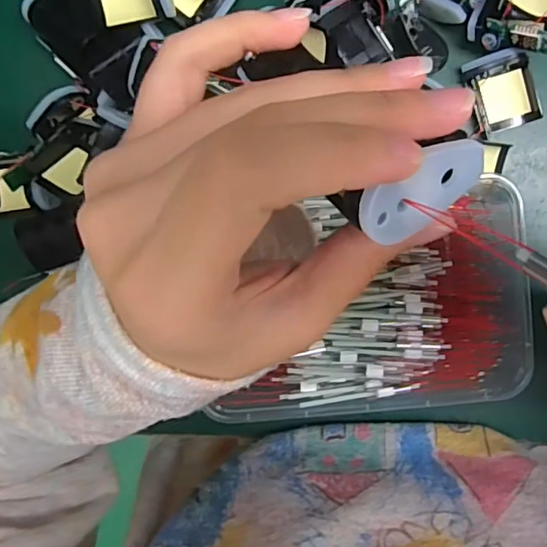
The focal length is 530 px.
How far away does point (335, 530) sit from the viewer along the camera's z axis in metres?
0.25

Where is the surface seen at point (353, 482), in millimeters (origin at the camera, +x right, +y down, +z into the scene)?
(45, 106, 279)

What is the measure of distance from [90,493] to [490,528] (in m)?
0.20

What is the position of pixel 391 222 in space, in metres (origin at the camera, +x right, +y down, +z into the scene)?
(0.029, -0.013, 0.120)

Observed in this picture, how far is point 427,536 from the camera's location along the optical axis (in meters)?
0.24

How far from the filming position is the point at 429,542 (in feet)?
0.80

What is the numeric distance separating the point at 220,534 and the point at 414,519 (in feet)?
0.30

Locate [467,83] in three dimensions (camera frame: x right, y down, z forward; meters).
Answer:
(0.111, -0.108, 0.272)

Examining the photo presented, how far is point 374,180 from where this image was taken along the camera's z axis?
103 mm

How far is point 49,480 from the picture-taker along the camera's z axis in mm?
285

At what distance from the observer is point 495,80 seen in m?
0.27

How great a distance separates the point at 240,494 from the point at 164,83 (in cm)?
22.0

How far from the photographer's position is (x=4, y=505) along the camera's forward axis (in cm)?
27.0

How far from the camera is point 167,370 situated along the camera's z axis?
0.517ft

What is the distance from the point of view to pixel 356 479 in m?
0.28
